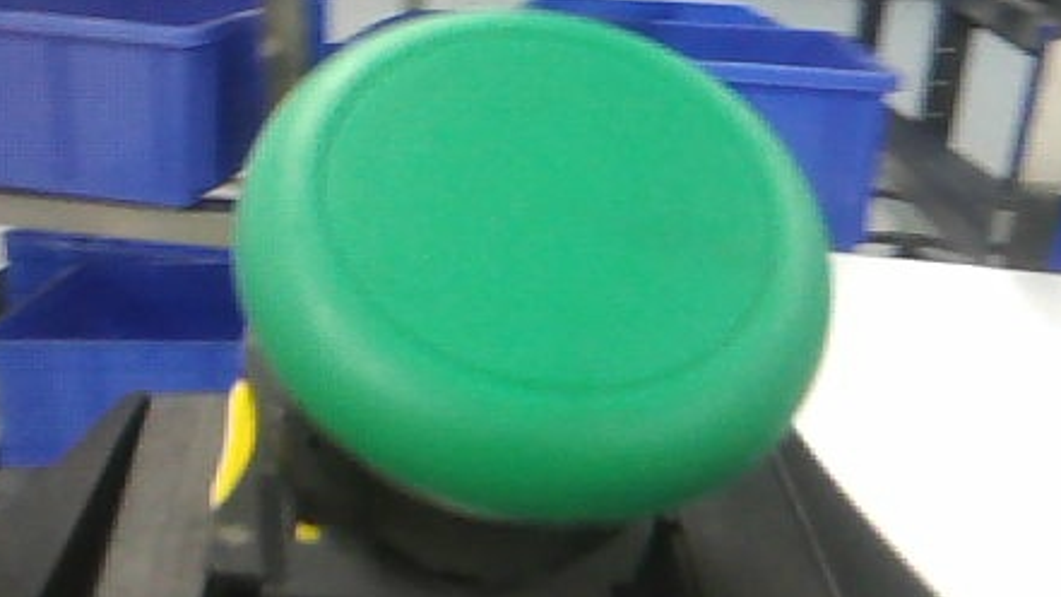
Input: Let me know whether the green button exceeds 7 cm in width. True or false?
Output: False.
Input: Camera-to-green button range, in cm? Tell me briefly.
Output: Close to 7.4 cm.
